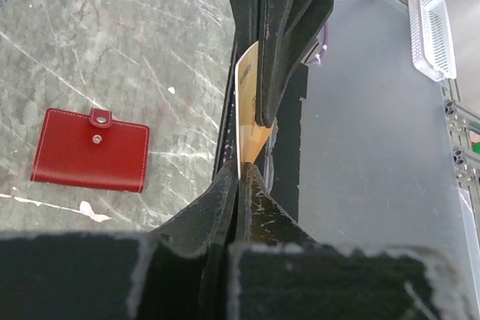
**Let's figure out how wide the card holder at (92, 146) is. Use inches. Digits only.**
4.1

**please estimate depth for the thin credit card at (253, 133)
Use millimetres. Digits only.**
150

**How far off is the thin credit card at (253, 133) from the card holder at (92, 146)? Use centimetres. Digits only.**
28.7

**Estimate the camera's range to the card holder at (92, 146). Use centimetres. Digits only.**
38.2

